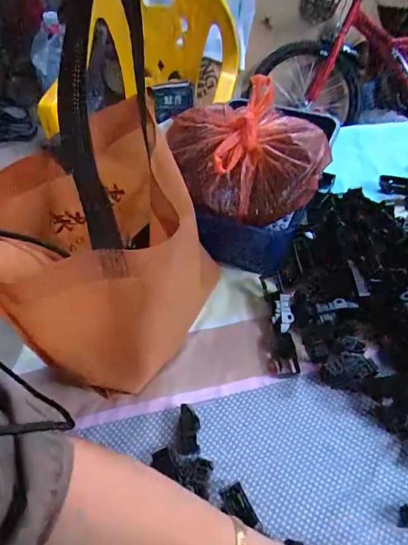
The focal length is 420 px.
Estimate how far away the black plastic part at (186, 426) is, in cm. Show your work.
Endpoints: (187, 404), (185, 455)
Real size ≈ 5.5 cm
Size in pixels = √((187 - 185)² + (455 - 404)²) = 51 px
Depth = focal length × real size / size in pixels = 420 × 5.5 / 51 = 45.3 cm
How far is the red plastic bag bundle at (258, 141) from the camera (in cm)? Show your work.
Endpoints: (192, 201), (325, 134)
Real size ≈ 17.9 cm
Size in pixels = √((325 - 192)² + (201 - 134)²) = 149 px
Depth = focal length × real size / size in pixels = 420 × 17.9 / 149 = 50.5 cm
